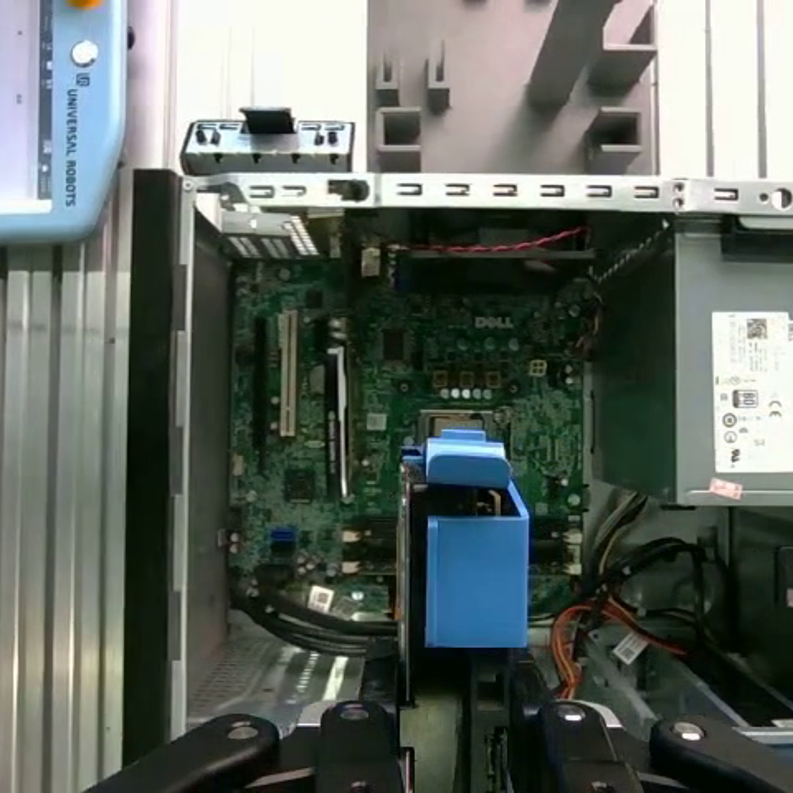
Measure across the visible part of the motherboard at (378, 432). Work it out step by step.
Actual size ≈ 24.1 cm
Edge pixels: (233, 430), (581, 436)
Apparent size = √((581 - 233)² + (436 - 430)²) = 348 px
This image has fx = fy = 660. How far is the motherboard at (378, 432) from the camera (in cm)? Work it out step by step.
Distance from the camera = focal length × actual size / apparent size = 660 × 24.1 / 348 = 45.7 cm
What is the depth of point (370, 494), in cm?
45.1
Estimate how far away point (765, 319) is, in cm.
31.5
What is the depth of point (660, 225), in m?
0.33
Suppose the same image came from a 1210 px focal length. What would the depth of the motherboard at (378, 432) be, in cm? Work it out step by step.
Distance from the camera = focal length × actual size / apparent size = 1210 × 24.1 / 348 = 83.8 cm
